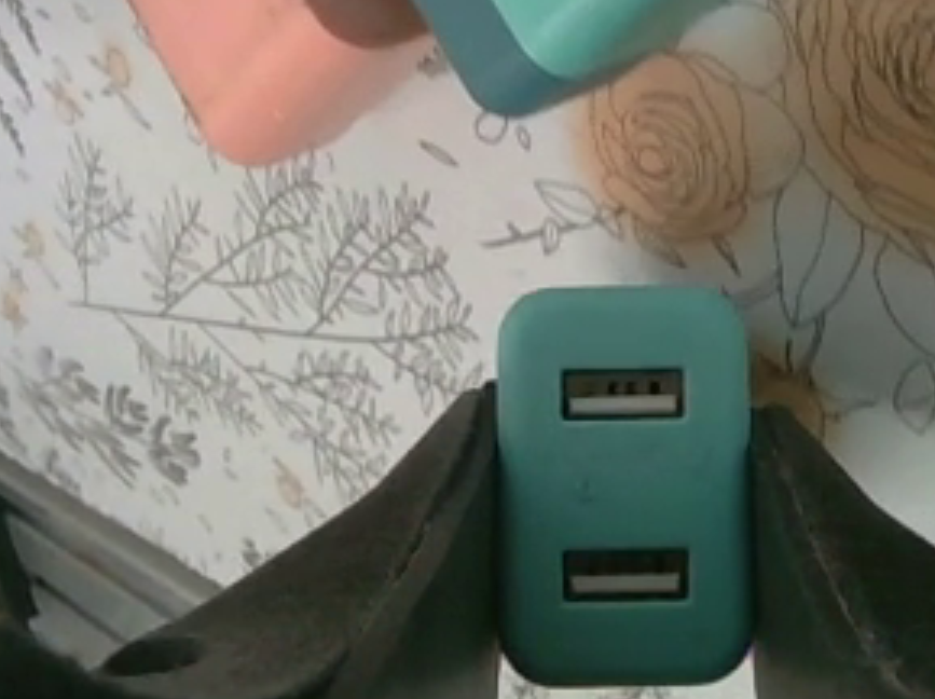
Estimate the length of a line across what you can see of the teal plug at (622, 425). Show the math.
Physical span: about 3.9 cm
Opposite edges: (620, 286), (627, 684)
Span in the image = sqrt((627 - 620)^2 + (684 - 286)^2) = 398 px
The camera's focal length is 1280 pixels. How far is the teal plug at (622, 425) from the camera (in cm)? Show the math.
Depth = focal length * physical span / span in the image = 1280 * 3.9 / 398 = 12.5 cm
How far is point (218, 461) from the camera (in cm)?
29.9
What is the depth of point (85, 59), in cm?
26.8
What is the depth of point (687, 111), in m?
0.160
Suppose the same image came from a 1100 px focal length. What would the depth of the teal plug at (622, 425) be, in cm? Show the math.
Depth = focal length * physical span / span in the image = 1100 * 3.9 / 398 = 10.8 cm
